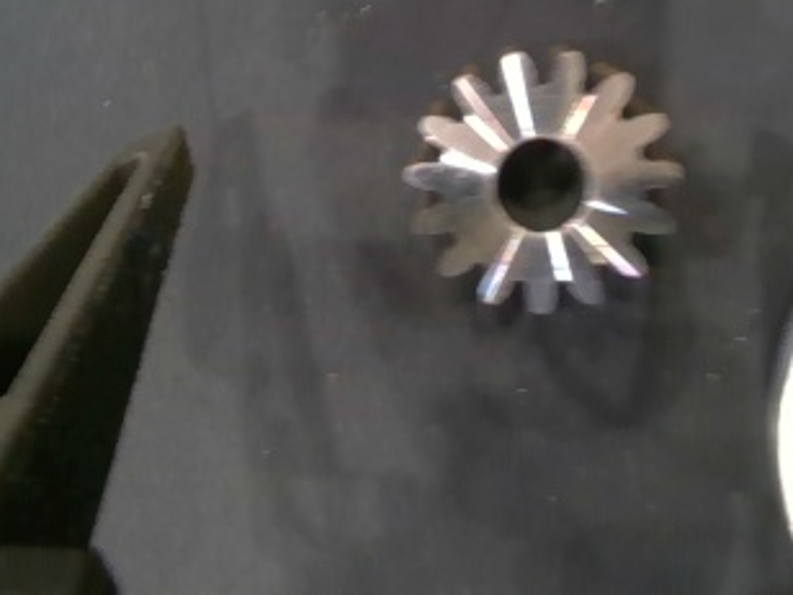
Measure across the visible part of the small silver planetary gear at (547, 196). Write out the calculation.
True size ≈ 4.1 cm
Endpoints: (519, 53), (565, 283)
Size in the image = √((565 - 519)² + (283 - 53)²) = 235 px
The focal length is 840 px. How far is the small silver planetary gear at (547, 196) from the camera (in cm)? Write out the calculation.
Depth = focal length · true size / size in the image = 840 · 4.1 / 235 = 14.7 cm
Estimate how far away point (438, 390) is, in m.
0.17
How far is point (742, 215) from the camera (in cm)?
15.5
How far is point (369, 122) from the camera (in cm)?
15.6
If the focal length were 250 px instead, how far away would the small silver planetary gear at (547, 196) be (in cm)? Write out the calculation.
Depth = focal length · true size / size in the image = 250 · 4.1 / 235 = 4.4 cm
